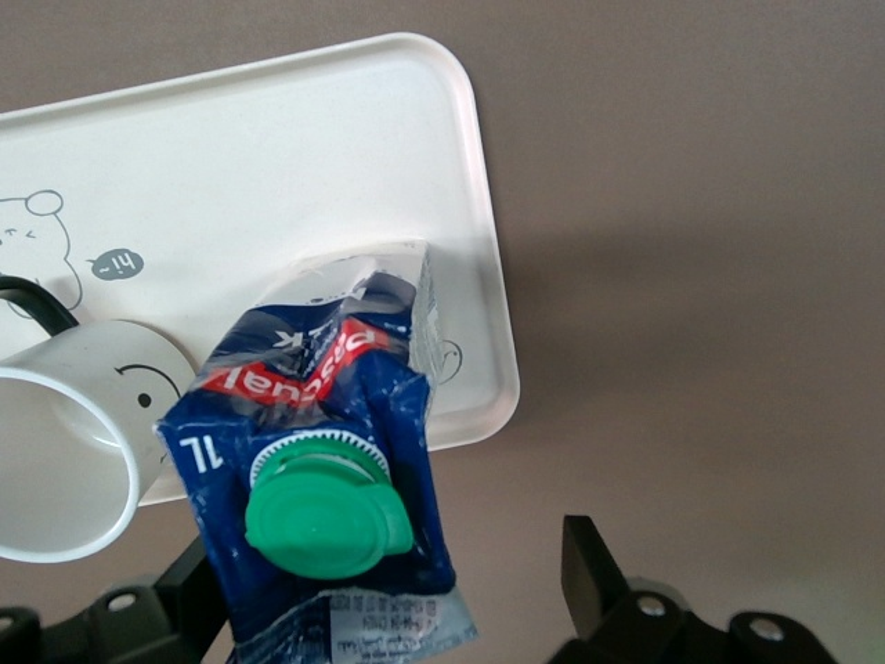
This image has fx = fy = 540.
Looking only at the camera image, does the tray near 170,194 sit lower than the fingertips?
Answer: No.
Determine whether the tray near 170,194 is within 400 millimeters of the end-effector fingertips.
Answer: Yes
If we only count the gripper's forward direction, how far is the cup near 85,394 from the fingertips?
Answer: 6.0 centimeters in the pointing direction.
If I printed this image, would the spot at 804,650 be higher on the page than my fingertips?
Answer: No.
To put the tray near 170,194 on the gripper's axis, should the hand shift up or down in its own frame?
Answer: Go up.
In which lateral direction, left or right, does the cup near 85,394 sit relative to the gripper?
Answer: Left.
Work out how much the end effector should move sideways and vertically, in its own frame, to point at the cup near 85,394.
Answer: It's 13.8 centimeters left and 2.8 centimeters up.
